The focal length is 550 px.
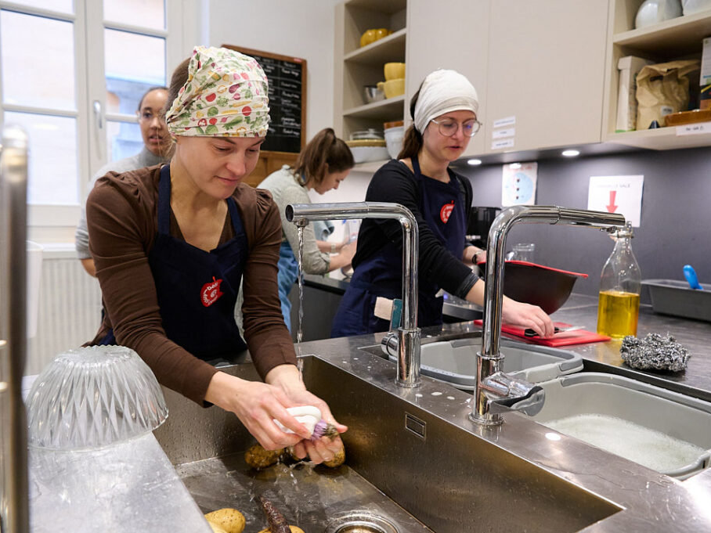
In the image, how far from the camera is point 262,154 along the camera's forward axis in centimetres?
299

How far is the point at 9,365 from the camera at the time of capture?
211mm

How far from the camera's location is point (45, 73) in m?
2.68

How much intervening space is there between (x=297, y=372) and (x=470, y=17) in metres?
1.78

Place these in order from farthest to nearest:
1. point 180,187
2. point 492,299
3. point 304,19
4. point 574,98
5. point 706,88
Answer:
point 304,19 → point 574,98 → point 706,88 → point 180,187 → point 492,299

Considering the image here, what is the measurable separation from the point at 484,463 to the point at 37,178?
2799mm

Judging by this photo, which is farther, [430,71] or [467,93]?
[430,71]

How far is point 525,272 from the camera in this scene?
1286 mm

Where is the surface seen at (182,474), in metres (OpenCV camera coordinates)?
(-0.30, 0.36, 0.94)

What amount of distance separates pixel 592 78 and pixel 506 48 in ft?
1.35

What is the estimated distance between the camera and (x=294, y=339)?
7.96 ft

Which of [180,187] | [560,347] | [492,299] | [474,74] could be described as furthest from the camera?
[474,74]

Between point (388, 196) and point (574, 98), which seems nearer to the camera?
point (388, 196)

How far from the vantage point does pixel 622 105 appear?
5.52 feet

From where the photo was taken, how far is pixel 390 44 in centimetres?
276

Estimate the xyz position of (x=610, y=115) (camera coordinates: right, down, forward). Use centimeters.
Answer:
(79, -47, 170)

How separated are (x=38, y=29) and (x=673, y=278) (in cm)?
298

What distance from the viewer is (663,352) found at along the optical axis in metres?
1.04

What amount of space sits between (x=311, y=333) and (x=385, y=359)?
66.5 inches

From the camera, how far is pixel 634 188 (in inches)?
77.4

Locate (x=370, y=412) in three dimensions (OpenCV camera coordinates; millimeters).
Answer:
(27, 256, 953)

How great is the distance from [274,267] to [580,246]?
1.49 metres

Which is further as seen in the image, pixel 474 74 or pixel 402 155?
pixel 474 74
